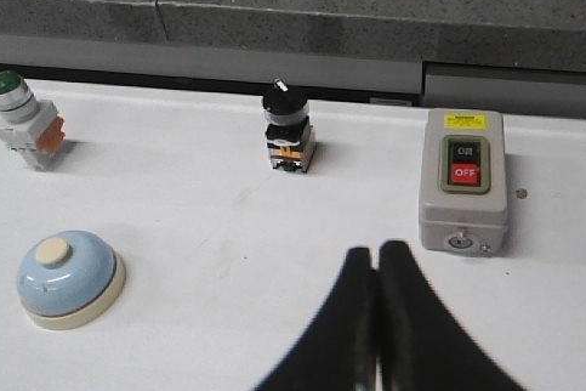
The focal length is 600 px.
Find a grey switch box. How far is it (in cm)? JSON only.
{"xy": [464, 196], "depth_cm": 39.6}
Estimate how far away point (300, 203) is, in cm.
46.0
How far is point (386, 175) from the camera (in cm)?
47.9
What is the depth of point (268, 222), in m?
0.447
